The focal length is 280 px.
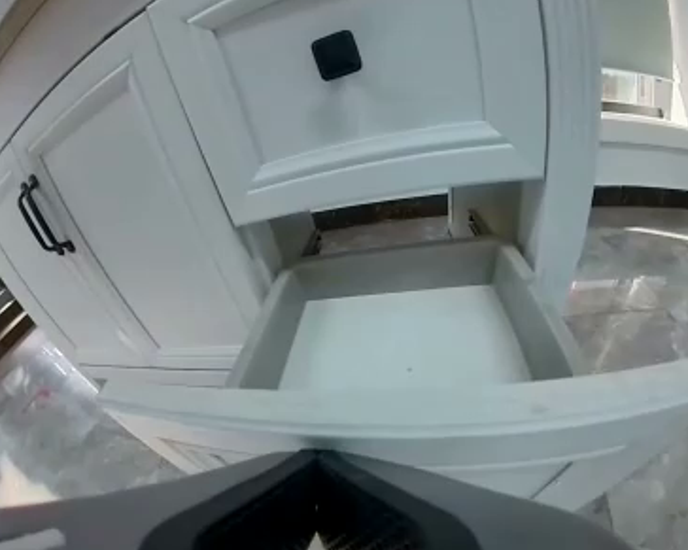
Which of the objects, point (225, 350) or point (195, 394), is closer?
point (195, 394)

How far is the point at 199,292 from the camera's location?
346mm

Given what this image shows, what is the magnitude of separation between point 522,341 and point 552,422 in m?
0.17

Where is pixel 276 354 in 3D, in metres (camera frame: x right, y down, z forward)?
(-0.067, 0.079, 0.272)

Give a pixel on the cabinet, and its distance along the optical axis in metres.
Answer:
[106, 231], 0.309 metres

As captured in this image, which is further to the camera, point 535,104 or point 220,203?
point 220,203

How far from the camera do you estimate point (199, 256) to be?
1.031 feet

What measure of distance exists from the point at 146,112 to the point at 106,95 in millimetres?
56

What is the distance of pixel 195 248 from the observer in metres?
0.31

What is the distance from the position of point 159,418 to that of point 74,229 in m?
0.38

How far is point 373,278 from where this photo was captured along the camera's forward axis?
351mm

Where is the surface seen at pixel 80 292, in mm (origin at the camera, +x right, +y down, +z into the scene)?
(-451, 16, 379)

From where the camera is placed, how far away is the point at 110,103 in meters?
0.22

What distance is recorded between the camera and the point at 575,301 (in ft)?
2.17

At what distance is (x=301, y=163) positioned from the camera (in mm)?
243

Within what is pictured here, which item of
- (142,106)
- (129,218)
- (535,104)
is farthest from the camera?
(129,218)

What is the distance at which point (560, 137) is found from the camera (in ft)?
0.65

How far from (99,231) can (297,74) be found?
323 mm
